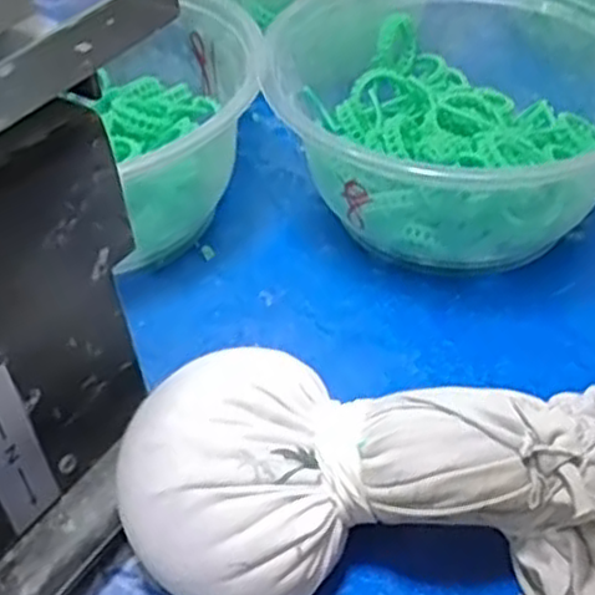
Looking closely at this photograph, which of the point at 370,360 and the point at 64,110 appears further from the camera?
the point at 370,360

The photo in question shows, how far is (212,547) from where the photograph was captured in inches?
7.68

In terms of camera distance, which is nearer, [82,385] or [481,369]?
[82,385]

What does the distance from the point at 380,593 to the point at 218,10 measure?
0.215 metres

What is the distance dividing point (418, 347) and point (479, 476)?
0.283 ft

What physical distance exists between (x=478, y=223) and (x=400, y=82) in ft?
0.229

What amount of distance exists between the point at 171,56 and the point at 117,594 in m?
0.212

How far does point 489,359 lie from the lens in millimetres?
269

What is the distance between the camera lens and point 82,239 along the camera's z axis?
19.3cm

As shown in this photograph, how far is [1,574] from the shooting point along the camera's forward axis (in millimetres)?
212

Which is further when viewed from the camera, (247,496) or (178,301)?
(178,301)

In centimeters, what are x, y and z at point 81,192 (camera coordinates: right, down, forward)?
(-4.6, -2.2, 18.7)

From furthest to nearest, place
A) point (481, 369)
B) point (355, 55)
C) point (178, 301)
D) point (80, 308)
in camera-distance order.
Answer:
1. point (355, 55)
2. point (178, 301)
3. point (481, 369)
4. point (80, 308)

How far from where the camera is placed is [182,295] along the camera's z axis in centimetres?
30.1

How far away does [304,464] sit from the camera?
0.675ft

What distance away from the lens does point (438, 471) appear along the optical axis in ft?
0.634

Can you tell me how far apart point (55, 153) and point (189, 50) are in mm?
176

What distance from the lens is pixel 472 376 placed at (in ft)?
0.871

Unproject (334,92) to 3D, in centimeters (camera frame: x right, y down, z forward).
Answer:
(1.4, -7.7, 32.9)

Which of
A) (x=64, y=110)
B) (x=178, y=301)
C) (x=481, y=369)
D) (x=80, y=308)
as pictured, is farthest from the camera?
(x=178, y=301)

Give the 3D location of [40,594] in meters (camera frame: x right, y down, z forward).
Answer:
(-0.062, 0.071, 0.208)

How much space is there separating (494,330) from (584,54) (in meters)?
0.115

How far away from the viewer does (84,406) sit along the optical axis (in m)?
0.222
